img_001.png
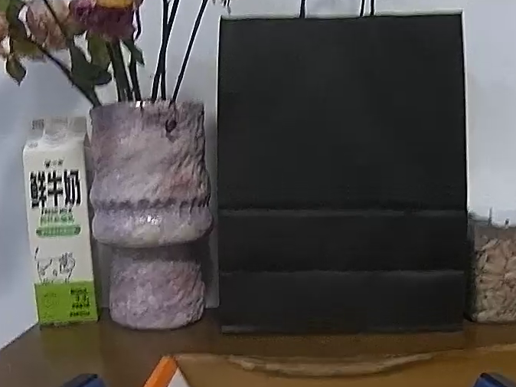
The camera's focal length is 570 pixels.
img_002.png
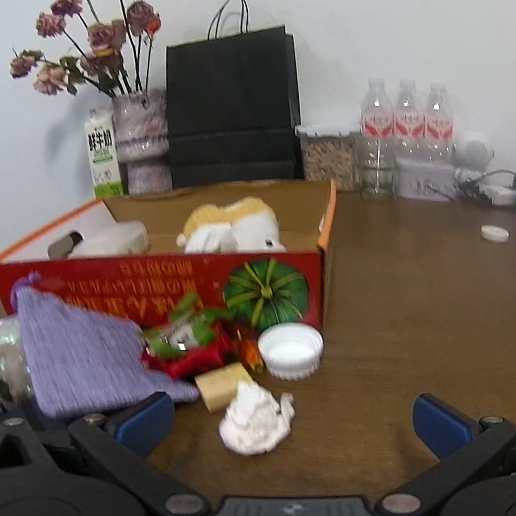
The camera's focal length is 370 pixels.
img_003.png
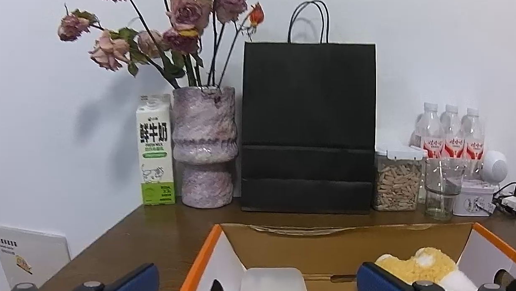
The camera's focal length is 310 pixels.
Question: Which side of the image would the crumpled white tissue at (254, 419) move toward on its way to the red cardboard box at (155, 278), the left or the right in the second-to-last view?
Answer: left

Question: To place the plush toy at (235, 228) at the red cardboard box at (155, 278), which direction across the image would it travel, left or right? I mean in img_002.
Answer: left

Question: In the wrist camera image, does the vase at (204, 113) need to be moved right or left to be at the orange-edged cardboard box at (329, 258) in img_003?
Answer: right

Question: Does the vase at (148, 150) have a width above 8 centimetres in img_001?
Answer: yes

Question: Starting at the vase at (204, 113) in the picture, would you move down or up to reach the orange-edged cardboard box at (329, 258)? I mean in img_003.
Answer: down

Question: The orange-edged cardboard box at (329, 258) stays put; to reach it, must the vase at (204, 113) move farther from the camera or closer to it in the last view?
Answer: closer

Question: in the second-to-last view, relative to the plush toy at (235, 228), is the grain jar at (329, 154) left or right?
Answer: right

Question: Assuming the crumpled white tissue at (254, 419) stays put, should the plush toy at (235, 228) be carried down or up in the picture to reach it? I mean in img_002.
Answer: down

